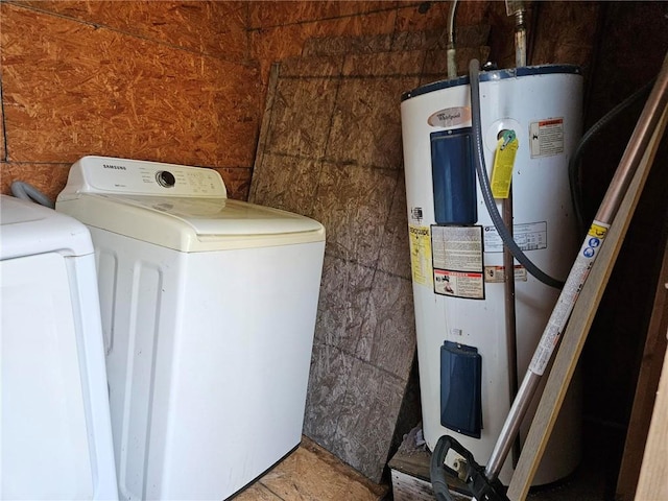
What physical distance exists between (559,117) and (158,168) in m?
1.35

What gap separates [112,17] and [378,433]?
5.83ft

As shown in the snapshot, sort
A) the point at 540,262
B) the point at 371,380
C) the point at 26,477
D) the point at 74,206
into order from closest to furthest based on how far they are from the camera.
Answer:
1. the point at 26,477
2. the point at 540,262
3. the point at 74,206
4. the point at 371,380

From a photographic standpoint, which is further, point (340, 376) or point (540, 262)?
point (340, 376)

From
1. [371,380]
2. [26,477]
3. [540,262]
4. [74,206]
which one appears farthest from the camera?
[371,380]

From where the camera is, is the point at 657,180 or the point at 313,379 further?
the point at 313,379

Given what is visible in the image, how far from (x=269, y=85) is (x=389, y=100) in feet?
2.26

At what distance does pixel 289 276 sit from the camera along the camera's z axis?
145cm

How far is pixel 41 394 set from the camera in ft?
3.00

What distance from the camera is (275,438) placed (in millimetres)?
1579

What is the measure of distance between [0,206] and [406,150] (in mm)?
1077

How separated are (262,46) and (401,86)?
82cm

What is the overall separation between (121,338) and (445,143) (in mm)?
1064

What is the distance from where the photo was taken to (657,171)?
136cm

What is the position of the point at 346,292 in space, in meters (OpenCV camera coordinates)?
(0.05, 0.17, 1.72)

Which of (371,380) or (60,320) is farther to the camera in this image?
(371,380)

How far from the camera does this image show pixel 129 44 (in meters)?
1.61

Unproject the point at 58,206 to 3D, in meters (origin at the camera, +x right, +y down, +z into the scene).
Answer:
(-0.90, -0.15, 1.42)

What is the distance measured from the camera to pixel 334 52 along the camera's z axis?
1835 mm

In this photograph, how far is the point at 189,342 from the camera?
1.17m

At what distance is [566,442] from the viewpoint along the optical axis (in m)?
1.24

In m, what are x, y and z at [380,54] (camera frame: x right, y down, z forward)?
(0.18, -0.77, 1.69)

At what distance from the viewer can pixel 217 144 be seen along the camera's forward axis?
1979 millimetres
